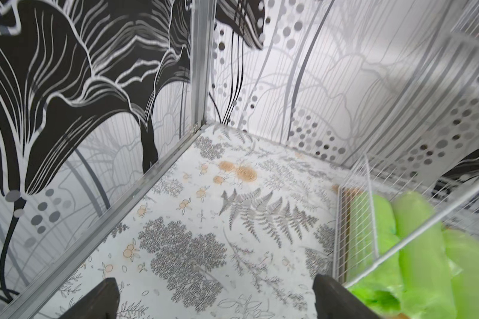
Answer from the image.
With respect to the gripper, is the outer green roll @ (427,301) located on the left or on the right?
Right
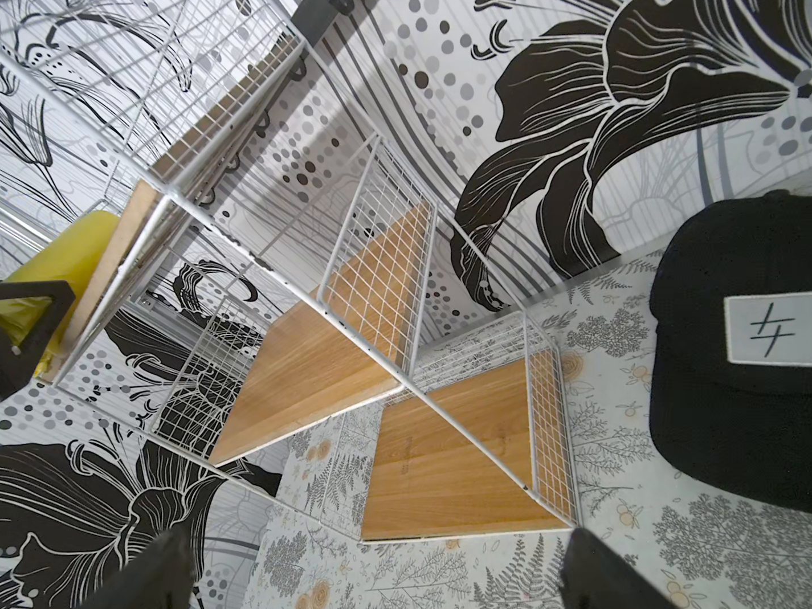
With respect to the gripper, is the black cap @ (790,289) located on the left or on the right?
Right
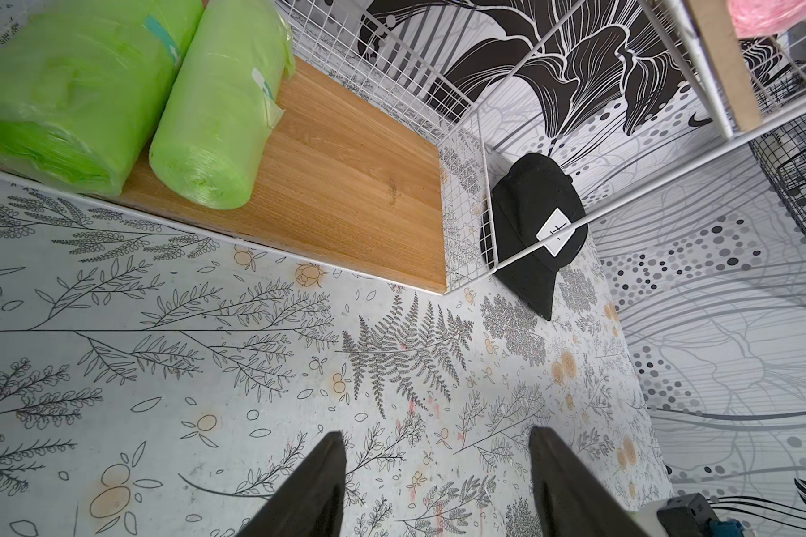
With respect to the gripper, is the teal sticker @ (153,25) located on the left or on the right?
Left
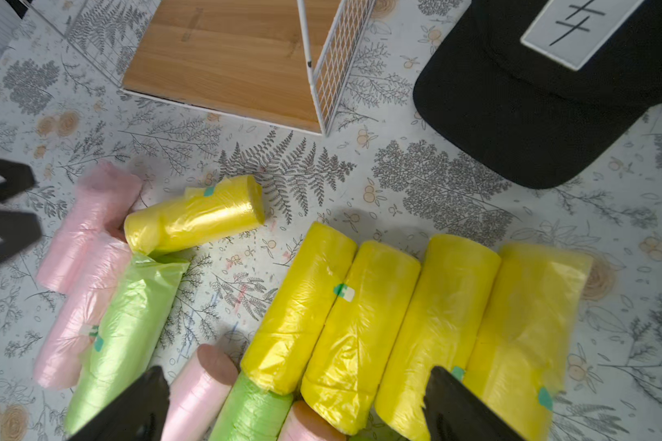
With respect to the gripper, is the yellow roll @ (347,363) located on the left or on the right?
Right
